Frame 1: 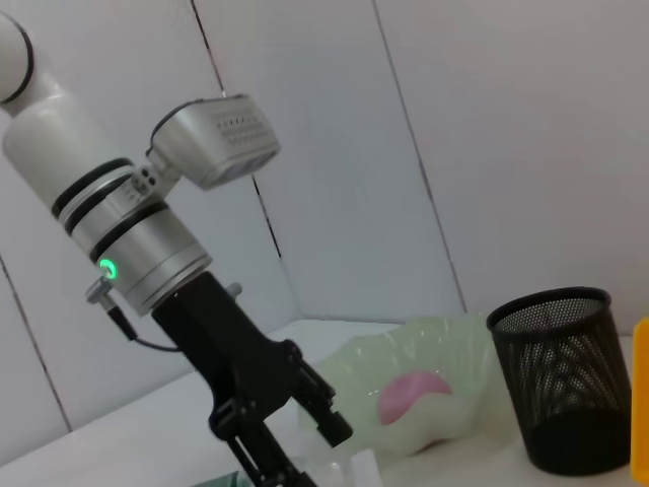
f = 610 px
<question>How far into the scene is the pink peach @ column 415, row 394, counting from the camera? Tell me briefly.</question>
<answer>Approximately 51.5 centimeters.</answer>
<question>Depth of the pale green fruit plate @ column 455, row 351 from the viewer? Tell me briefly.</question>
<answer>62.3 centimeters, roughly.</answer>
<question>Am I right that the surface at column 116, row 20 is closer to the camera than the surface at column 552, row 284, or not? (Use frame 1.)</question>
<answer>No</answer>
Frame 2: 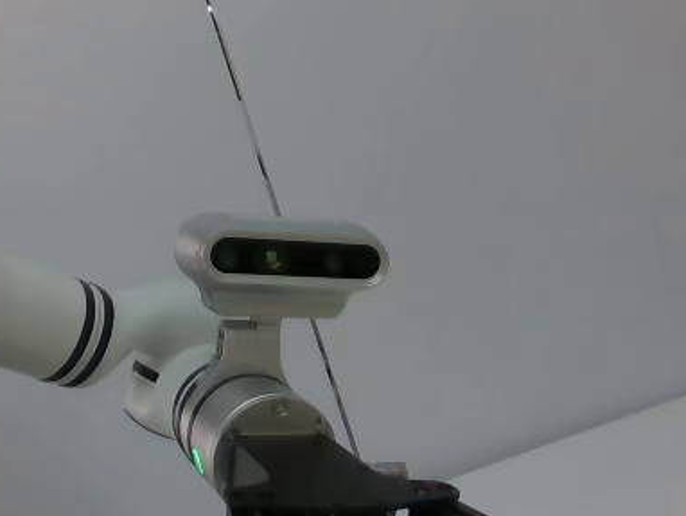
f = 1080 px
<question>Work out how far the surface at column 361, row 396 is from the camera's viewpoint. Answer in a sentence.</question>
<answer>It's roughly 95.6 centimeters from the lens.</answer>
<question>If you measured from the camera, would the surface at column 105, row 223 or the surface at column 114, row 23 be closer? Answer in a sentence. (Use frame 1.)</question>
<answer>The surface at column 105, row 223 is nearer the lens.</answer>
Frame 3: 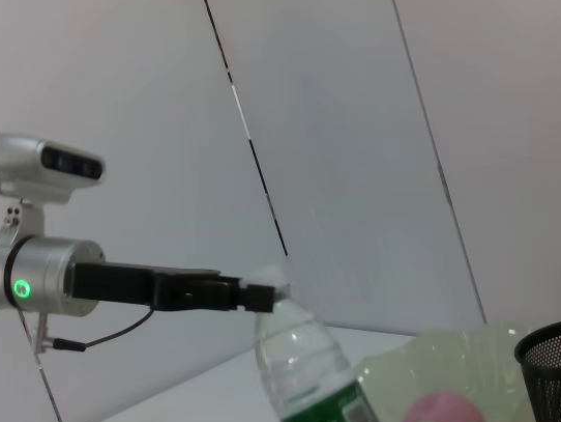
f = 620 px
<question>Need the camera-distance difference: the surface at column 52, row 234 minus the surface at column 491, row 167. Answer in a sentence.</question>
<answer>The surface at column 52, row 234 is farther by 28.4 centimeters.</answer>
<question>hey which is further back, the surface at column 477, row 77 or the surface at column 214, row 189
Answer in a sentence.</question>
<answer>My answer is the surface at column 214, row 189.</answer>
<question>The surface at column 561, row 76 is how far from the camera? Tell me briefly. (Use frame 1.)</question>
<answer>55.9 centimeters from the camera.</answer>
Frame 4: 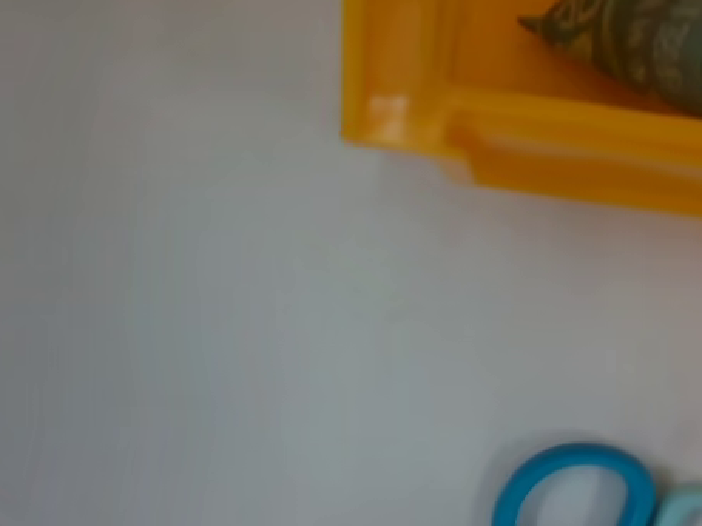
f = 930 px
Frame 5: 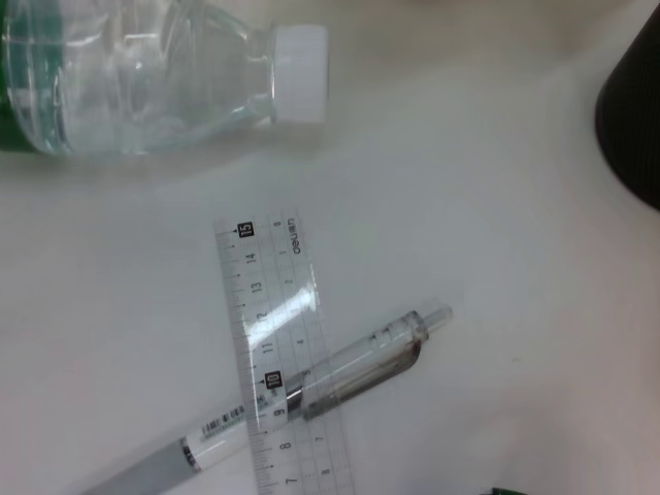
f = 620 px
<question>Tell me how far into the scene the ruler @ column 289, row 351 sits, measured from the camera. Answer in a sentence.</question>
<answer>It's roughly 20.8 centimeters from the lens.</answer>
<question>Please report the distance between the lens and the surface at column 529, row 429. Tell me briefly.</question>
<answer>Around 20.1 centimeters.</answer>
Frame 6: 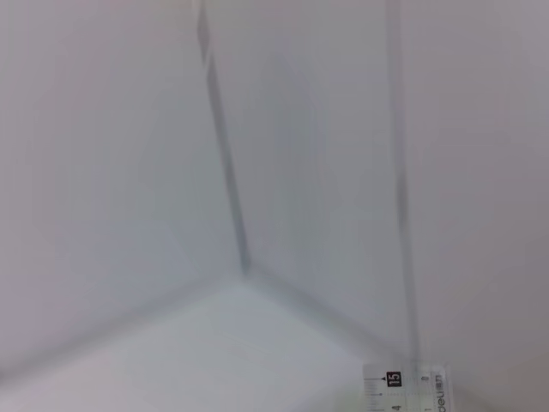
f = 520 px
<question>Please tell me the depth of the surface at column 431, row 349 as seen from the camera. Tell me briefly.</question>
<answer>Estimated at 58.8 centimeters.</answer>
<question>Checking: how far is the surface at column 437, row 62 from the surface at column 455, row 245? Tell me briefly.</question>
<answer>Looks like 17.6 centimeters.</answer>
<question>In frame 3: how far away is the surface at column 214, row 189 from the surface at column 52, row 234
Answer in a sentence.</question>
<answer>My estimate is 25.0 centimeters.</answer>
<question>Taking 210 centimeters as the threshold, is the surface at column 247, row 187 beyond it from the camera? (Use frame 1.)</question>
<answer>No</answer>
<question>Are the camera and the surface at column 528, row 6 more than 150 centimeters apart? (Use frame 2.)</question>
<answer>No</answer>
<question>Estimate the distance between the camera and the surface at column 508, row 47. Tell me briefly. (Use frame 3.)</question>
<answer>About 57.1 centimeters from the camera.</answer>
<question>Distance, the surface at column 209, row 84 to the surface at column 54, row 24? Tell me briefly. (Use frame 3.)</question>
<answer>Straight line: 23.6 centimeters.</answer>
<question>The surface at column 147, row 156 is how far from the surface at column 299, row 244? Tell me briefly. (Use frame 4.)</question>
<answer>Looks like 3.6 centimeters.</answer>
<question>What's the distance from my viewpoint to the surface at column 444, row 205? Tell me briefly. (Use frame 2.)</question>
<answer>Roughly 94.6 centimeters.</answer>
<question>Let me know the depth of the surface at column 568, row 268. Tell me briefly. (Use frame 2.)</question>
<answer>Around 96.3 centimeters.</answer>
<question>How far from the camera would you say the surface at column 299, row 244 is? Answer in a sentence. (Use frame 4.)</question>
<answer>The depth is 18.5 centimeters.</answer>
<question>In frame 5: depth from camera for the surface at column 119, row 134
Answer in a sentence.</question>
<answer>The surface at column 119, row 134 sits about 21.2 centimeters away.</answer>
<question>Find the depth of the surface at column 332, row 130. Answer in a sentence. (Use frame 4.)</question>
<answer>The surface at column 332, row 130 sits about 18.5 centimeters away.</answer>
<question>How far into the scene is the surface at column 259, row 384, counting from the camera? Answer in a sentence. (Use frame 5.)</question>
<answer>The depth is 20.2 centimeters.</answer>
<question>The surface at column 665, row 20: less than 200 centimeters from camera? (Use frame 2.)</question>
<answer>Yes</answer>
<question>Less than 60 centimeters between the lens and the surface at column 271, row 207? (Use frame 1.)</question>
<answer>No</answer>
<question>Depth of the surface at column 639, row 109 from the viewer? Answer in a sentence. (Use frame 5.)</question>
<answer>It's 21.3 centimeters away.</answer>
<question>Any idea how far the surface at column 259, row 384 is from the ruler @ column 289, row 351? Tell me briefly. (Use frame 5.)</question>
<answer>Best guess: 1.4 centimeters.</answer>
